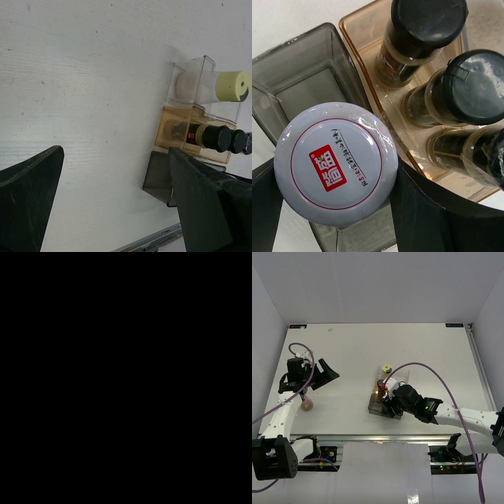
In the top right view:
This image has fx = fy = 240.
Does the width of the white-capped jar @ <336, 156> exceed 10 cm? (Y/N) N
Depth reading at the smoky bin @ <302, 77> in cm? Tell me briefly. Around 22.6 cm.
How far into the scene is the white-capped jar @ <336, 156>, counting from the camera in cm? Tell me briefly. Roughly 11.5 cm.
